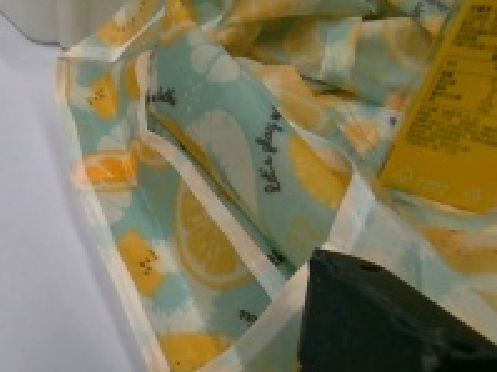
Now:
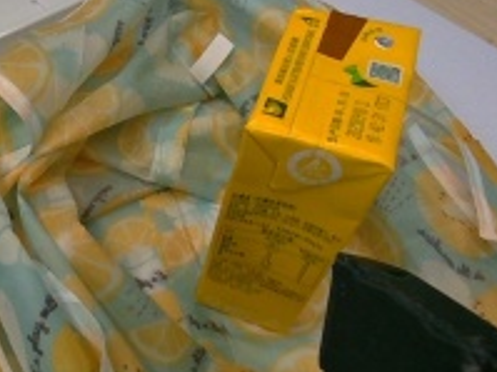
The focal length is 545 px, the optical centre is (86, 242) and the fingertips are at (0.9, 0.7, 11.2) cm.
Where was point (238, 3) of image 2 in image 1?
out of view
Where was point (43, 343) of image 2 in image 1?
[277, 140]
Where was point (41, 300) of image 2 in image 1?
[269, 107]
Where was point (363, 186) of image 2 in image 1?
out of view
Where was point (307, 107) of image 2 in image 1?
out of view
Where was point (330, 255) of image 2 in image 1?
out of view
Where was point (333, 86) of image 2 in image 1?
out of view
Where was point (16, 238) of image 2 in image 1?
[233, 61]
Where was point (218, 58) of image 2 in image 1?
out of view
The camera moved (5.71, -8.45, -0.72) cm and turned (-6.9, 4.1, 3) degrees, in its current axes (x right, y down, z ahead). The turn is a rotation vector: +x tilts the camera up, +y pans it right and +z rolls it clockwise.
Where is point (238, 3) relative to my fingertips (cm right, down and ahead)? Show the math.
Match in image 1: out of view, so can't triangulate
Estimated depth: about 25.6 cm
Right of the camera = (x - centre x) * depth / focal length = (238 - 86) * 25.6 / 545 = 7.1 cm
Down from the camera = (y - centre y) * depth / focal length = (3 - 242) * 25.6 / 545 = -11.2 cm
Offset = (right, down, depth) - fingertips = (7.1, -11.2, 25.6) - (0.9, 0.7, 11.2) = (6.2, -11.9, 14.4) cm
Between the fingers? no
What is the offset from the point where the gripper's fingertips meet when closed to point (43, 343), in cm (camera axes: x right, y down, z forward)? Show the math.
Match in image 1: (277, 140)
Lens distortion: small
Corrected for the turn = (277, 140) rotated by (6.9, -4.1, -3) degrees = (232, 64)
Disparity in y = 64 - 343 = -279 px
Pixels from centre = 64 - 242 = -178 px
Depth = (focal length * move down - pixels from centre * move ahead) / disparity = (545 * (-8.45) - (-178) * (-0.72)) / (-279) = (-4605.25 - 128.16) / (-279) = -4733.41 / (-279) = 17.0 cm
Right of the camera = (x - centre x) * depth / focal length = (43 - 86) * 17.0 / 545 = -1.3 cm
Down from the camera = (y - centre y) * depth / focal length = (343 - 242) * 17.0 / 545 = 3.2 cm
Offset = (right, down, depth) - fingertips = (-1.3, 3.2, 17.0) - (0.9, 0.7, 11.2) = (-2.2, 2.5, 5.8) cm
Between the fingers? no
